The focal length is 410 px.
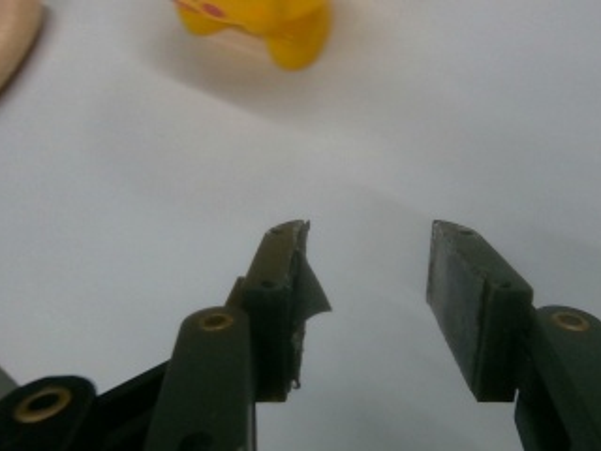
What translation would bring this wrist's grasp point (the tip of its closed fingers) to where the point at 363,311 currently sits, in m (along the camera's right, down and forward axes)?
(0.008, 0.028, 0.050)

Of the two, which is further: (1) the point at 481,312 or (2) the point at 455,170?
(2) the point at 455,170

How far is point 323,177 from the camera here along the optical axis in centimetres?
18.1

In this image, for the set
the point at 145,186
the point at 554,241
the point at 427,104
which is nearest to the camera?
the point at 554,241

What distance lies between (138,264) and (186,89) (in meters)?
0.09

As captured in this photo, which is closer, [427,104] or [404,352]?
[404,352]

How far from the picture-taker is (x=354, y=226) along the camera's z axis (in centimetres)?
17.1

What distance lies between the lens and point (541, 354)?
0.206ft

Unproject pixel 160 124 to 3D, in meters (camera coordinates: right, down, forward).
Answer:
(-0.071, -0.051, 0.214)

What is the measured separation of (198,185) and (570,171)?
0.527 feet

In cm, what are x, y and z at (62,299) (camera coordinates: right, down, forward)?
(-11.3, 3.5, 20.3)

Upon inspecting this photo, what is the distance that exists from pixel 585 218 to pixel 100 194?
219 millimetres

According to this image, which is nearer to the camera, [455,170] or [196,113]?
[455,170]

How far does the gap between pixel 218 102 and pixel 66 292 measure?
0.12 metres

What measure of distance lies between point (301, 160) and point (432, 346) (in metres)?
0.10

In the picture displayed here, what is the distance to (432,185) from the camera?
0.545ft

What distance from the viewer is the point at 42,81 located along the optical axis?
0.24 metres

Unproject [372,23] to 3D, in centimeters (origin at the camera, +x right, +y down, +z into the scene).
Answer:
(3.5, -9.8, 19.4)

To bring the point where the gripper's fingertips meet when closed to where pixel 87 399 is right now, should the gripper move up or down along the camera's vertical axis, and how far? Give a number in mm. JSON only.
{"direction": "down", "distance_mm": 18}

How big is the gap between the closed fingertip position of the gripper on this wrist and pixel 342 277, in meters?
0.06

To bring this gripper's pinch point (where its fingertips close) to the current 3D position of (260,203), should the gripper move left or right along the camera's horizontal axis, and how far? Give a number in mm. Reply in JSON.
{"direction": "left", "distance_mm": 35}

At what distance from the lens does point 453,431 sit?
0.464 ft

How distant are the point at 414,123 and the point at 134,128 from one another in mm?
142

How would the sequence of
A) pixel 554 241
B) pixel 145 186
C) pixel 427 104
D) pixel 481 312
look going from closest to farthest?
pixel 481 312, pixel 554 241, pixel 427 104, pixel 145 186

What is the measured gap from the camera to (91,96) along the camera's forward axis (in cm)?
23.2

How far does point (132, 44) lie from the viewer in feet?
0.77

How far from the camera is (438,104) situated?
0.17m
